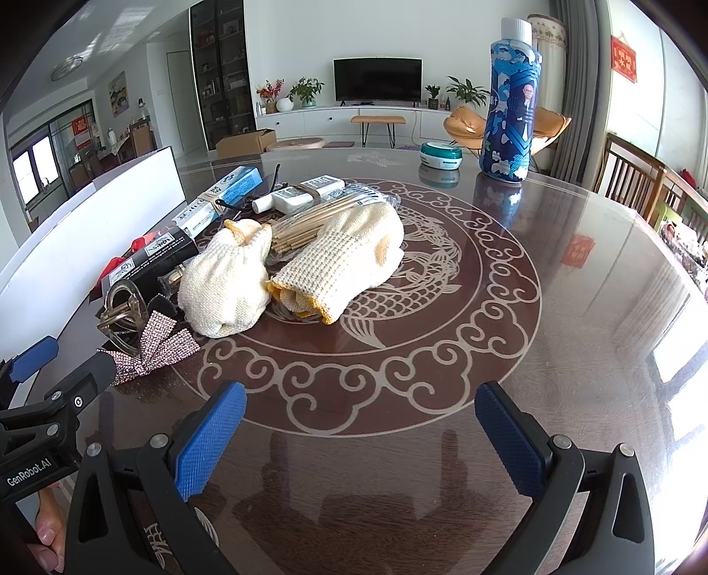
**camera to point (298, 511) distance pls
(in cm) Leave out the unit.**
9.9

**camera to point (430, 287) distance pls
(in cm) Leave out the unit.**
20.0

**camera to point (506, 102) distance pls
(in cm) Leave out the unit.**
27.8

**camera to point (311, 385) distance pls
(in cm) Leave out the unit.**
14.8

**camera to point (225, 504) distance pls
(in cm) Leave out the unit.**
9.7

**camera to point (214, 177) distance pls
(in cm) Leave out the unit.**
43.4

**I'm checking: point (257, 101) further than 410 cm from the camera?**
no

